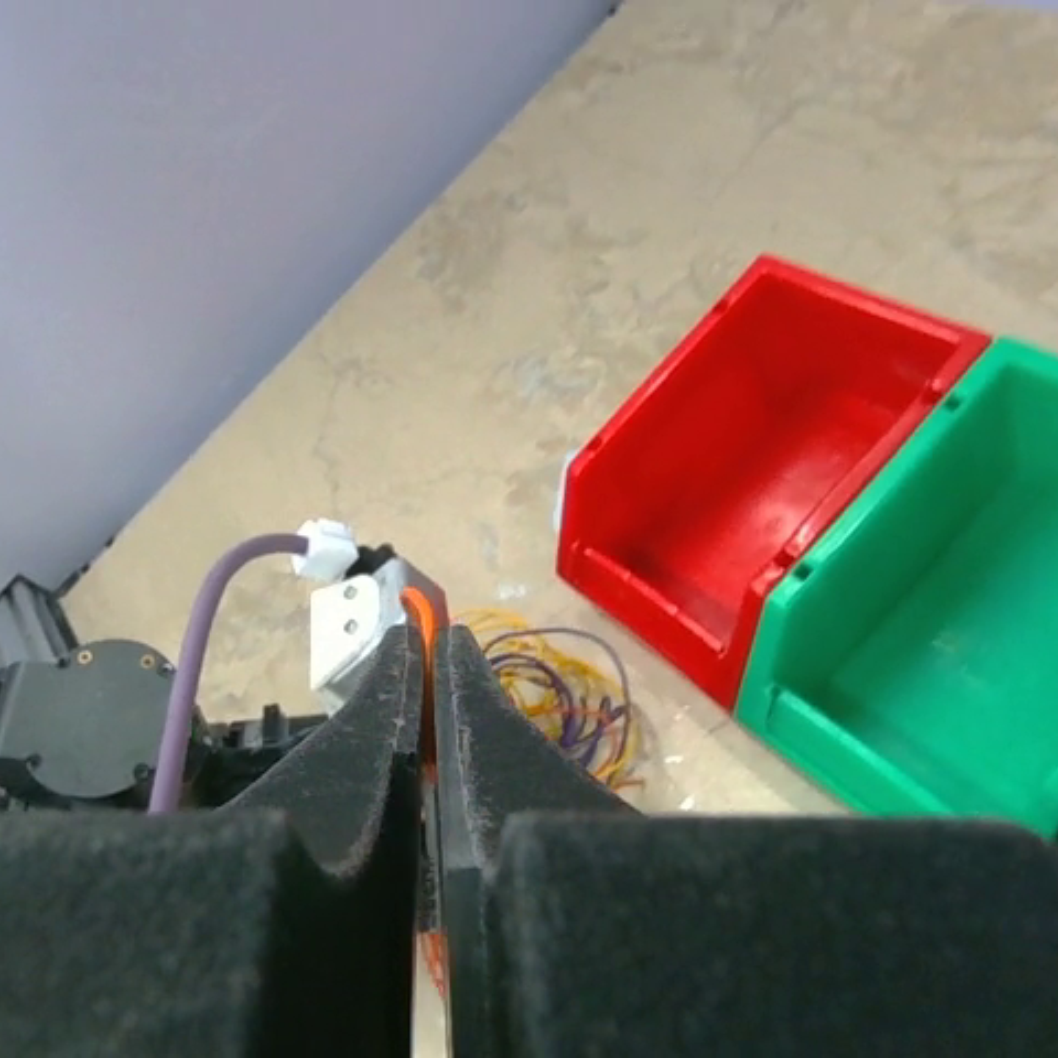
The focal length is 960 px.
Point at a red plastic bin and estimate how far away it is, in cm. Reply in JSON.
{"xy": [721, 468], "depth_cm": 50.1}
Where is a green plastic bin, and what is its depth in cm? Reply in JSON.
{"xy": [995, 618], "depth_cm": 39.9}
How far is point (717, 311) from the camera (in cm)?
45.4
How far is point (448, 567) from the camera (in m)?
0.569
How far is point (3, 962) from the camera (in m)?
0.031
